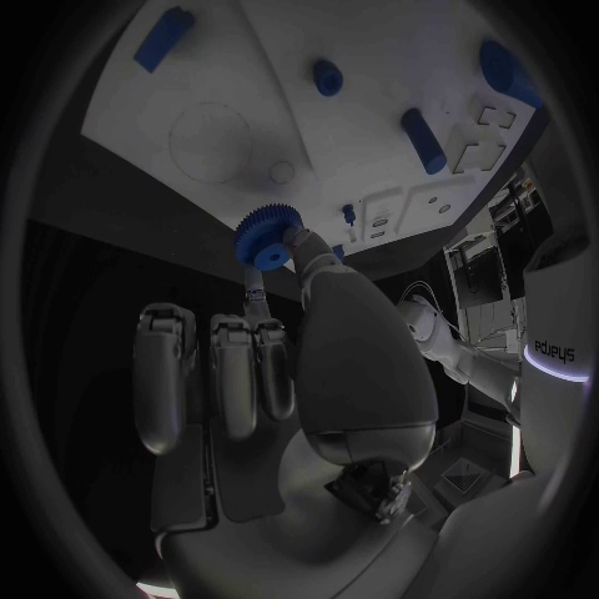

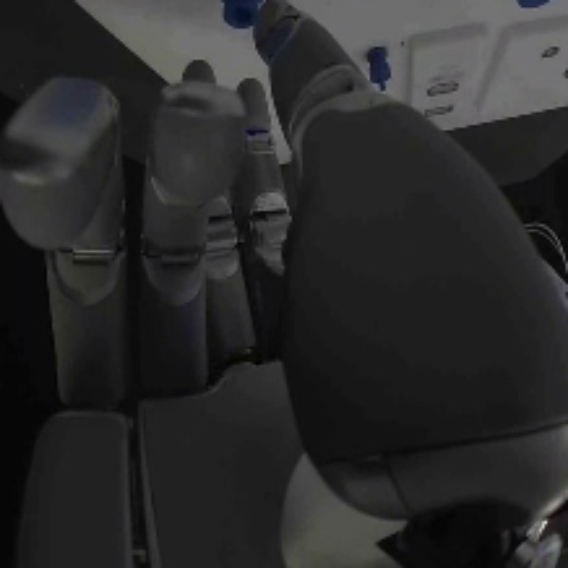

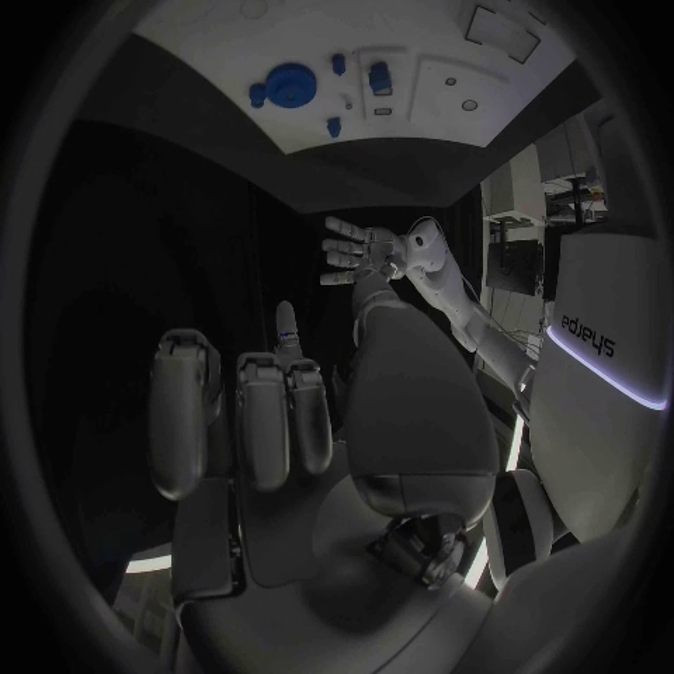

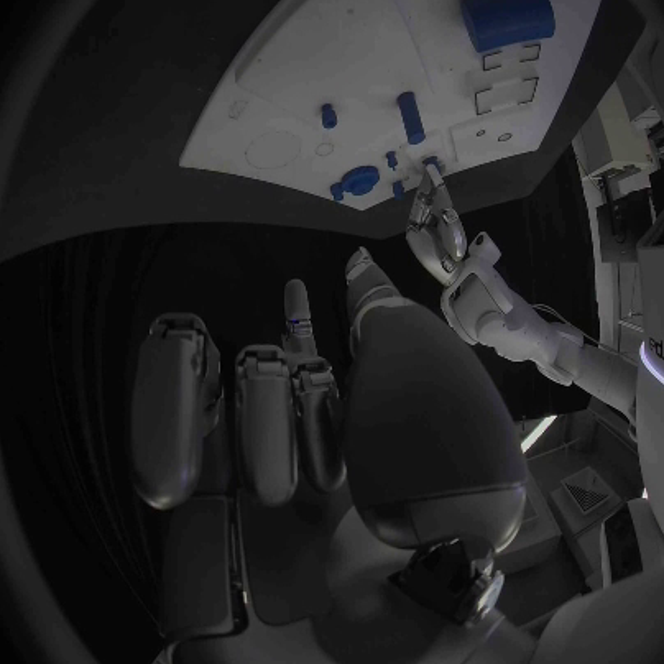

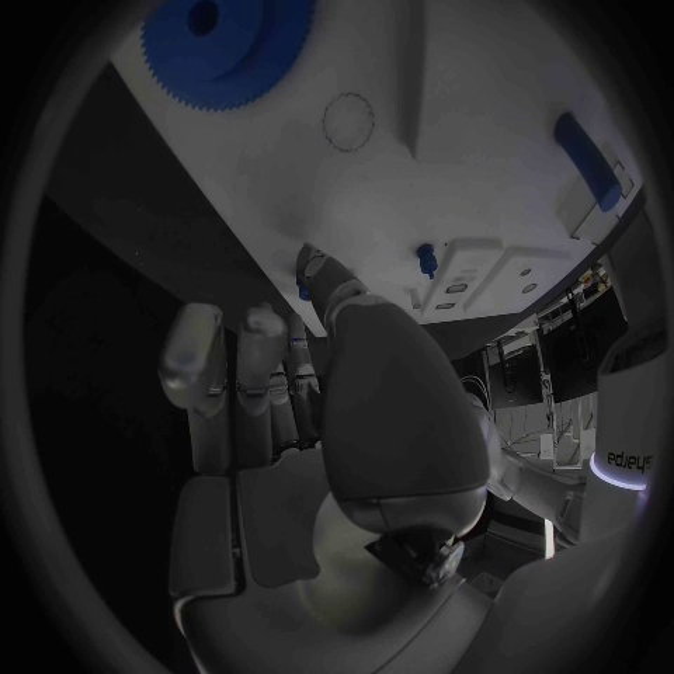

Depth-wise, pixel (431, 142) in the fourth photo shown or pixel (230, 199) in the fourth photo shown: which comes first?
pixel (431, 142) in the fourth photo shown
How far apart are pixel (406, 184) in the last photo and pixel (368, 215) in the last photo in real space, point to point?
2.9 centimetres
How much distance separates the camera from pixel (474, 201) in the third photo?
103.3 centimetres
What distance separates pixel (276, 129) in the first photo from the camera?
9.5 centimetres
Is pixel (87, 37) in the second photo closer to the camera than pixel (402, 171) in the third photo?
yes
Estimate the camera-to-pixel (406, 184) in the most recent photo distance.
8.9 centimetres
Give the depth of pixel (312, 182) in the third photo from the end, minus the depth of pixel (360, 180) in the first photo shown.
28.0 centimetres
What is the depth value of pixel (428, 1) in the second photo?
14.5 centimetres
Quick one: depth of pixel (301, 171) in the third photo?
37.7 centimetres
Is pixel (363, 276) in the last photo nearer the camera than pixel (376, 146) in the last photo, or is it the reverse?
pixel (376, 146) in the last photo
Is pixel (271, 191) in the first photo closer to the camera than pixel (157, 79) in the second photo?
yes
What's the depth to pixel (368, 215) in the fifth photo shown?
10.9 centimetres
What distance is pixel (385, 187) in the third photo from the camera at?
47.1 centimetres
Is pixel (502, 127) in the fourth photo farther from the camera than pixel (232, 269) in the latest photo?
yes
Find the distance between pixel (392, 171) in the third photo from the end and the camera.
37.8 centimetres
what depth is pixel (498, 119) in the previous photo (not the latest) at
17.1 centimetres
